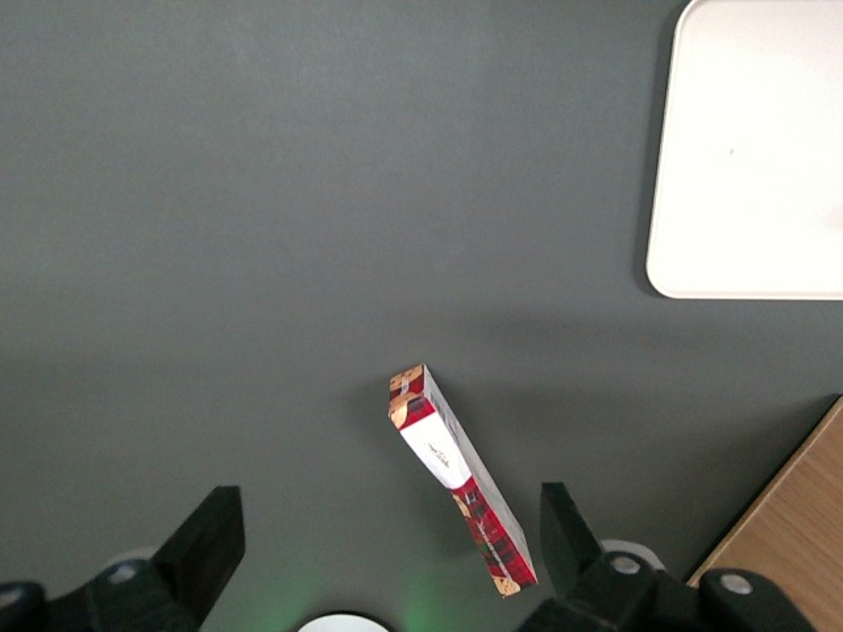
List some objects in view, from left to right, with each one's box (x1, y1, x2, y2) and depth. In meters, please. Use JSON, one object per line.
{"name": "red and white box", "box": [389, 365, 537, 598], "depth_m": 0.456}
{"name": "white plastic tray", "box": [647, 0, 843, 299], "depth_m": 0.474}
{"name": "brown wooden board", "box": [689, 398, 843, 632], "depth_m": 0.498}

